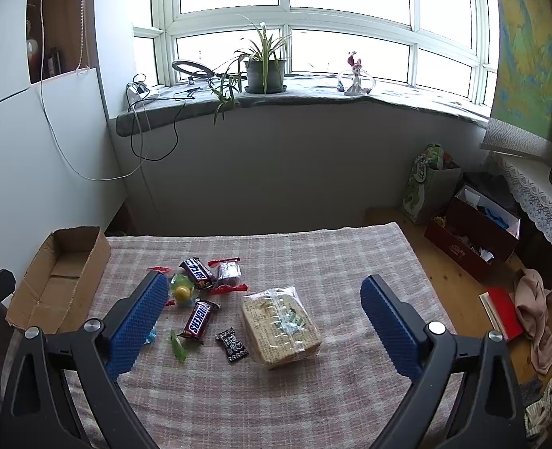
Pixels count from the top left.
(1) camera distance: the checked cloth at (261, 413) less than the small black candy at (232, 345)?
[A] Yes
[B] No
Solution: [A]
(2) How far from the camera would you say the surface at (217, 12) is?
[A] 2.024 m
[B] 0.960 m
[C] 4.267 m
Solution: [B]
(3) Depth reading at the surface at (423, 240)?
[A] 0.515 m
[B] 1.253 m
[C] 0.804 m
Solution: [C]
